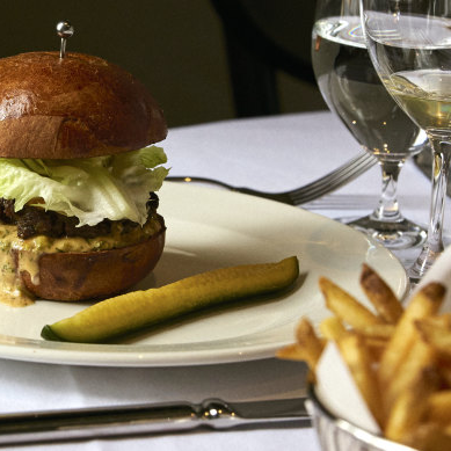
Question: Please, the length of the pickle spear?
a) 4.6 in
b) 7.4 in
c) 1.8 in
d) 2.9 in
Answer: a

Question: Estimate the distance between the camera and the silver fork.
a) 15.1 in
b) 7.4 in
c) 30.8 in
Answer: c

Question: Taking depth into account, what's the distance between the pickle spear seen at 172,300 and the top bun seen at 52,108?
a) 4.1 in
b) 2.5 in
c) 1.6 in
Answer: a

